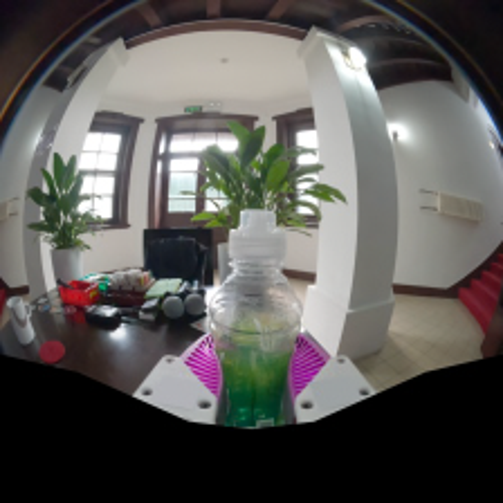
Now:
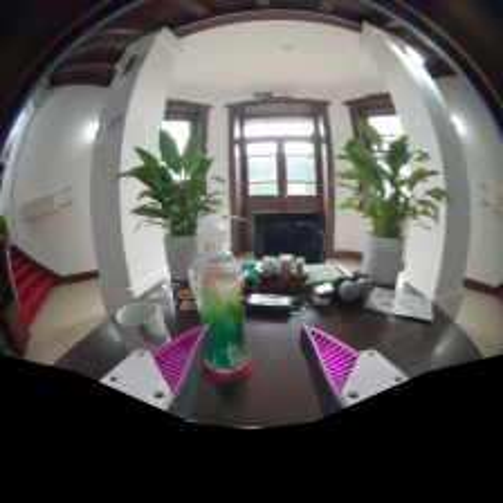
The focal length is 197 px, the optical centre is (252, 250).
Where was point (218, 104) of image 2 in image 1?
[150, 118]
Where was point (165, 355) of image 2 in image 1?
on the gripper
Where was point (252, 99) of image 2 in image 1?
[182, 114]
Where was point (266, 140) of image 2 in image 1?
[189, 156]
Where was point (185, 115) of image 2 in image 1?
[118, 128]
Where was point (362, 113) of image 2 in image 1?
[290, 128]
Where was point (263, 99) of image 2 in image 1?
[193, 114]
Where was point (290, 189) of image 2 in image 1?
[208, 206]
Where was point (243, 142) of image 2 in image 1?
[167, 158]
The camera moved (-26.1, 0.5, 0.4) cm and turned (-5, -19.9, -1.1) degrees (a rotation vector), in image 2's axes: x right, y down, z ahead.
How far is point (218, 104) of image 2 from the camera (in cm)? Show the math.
In image 1: (150, 118)
Lens distortion: too large to triangulate
Depth ≈ 295.7 cm
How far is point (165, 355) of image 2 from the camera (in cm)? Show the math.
In image 1: it moves with the camera, so can't triangulate
Depth ≈ 9.4 cm
